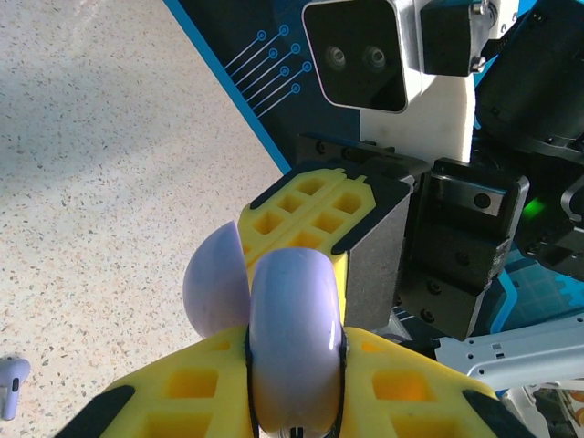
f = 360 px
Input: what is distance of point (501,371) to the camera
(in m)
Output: about 0.38m
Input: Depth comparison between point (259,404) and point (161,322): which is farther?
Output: point (161,322)
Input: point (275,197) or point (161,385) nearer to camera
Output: point (161,385)
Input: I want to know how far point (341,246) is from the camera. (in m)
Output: about 0.11m
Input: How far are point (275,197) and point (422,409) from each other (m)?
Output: about 0.09m
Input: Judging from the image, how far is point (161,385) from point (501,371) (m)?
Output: about 0.42m
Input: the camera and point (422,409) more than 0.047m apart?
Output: yep
